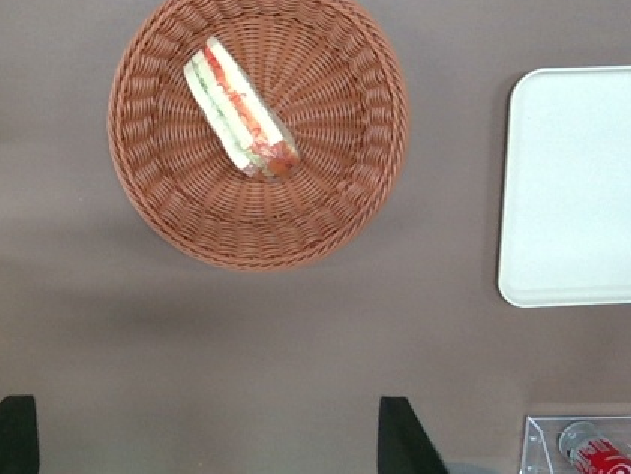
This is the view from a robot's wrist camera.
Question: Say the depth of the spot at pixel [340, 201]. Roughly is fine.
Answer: 61 cm

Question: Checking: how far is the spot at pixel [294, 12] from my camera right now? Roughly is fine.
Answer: 56 cm

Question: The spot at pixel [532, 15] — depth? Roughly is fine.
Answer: 62 cm

